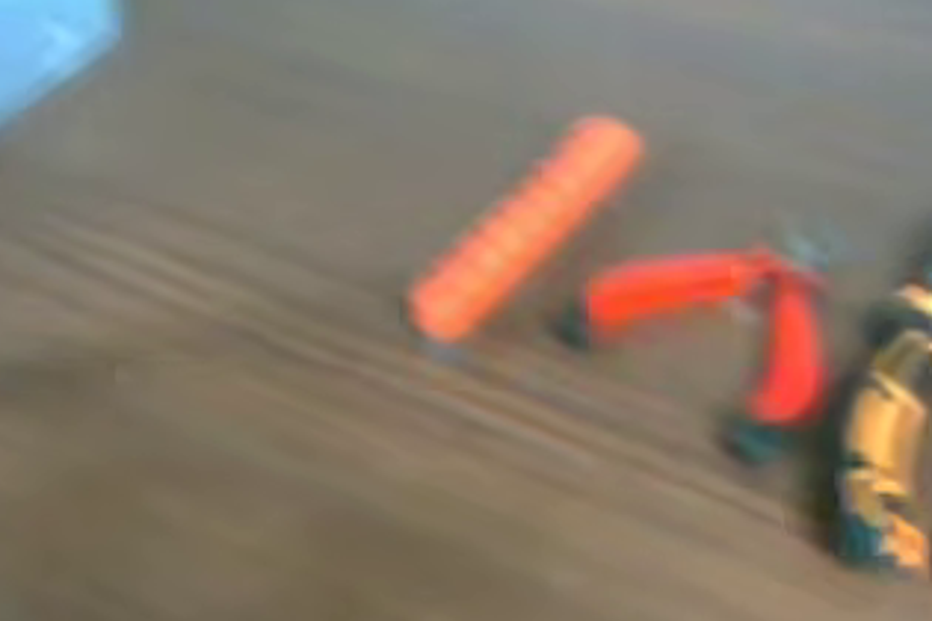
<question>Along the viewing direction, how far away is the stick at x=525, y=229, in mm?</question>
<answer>320mm</answer>
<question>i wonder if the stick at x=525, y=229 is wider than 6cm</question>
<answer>no</answer>
